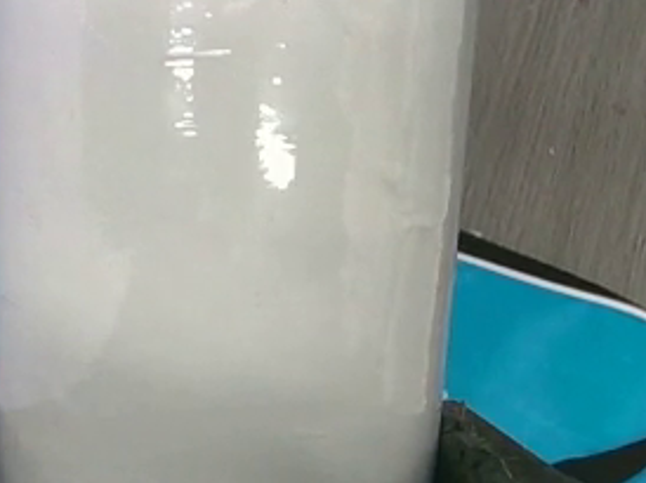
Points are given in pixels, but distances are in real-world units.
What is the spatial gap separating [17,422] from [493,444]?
60 millimetres

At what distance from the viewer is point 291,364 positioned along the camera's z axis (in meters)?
0.103

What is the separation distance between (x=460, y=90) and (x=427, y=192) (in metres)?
0.013

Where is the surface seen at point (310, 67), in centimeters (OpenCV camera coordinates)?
(-0.2, -1.8, 10.0)

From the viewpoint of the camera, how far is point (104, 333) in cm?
10.1

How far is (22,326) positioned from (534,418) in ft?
0.917

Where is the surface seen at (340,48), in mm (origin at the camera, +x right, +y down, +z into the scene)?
(2, -20, 101)

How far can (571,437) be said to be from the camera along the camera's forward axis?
349 millimetres

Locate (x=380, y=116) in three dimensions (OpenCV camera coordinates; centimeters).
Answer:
(0.6, -1.4, 10.4)

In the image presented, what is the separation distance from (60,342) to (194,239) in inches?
0.80

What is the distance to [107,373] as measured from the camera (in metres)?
0.102

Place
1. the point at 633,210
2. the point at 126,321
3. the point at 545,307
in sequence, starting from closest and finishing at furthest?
1. the point at 126,321
2. the point at 545,307
3. the point at 633,210

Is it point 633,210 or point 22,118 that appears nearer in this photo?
point 22,118

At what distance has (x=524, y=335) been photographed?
0.369m

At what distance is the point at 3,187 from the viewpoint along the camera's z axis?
107 millimetres

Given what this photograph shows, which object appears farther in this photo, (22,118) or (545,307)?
(545,307)

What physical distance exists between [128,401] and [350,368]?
2.5 centimetres

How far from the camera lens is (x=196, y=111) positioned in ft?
0.322

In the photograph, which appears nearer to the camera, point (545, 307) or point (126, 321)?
point (126, 321)

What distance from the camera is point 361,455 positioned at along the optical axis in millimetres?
108

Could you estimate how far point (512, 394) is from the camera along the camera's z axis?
36.0 cm

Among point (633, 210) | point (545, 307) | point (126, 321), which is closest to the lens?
point (126, 321)
